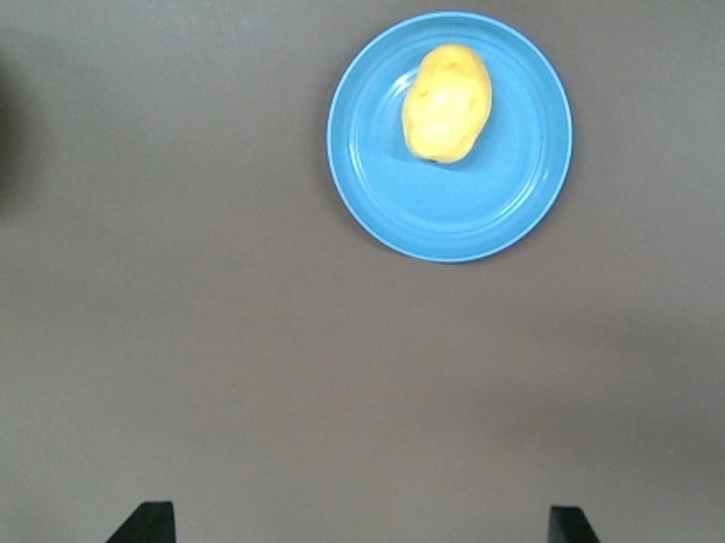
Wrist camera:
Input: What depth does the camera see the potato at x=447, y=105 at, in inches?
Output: 19.1 inches, roughly.
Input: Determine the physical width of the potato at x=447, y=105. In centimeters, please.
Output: Probably around 6.5 centimeters.
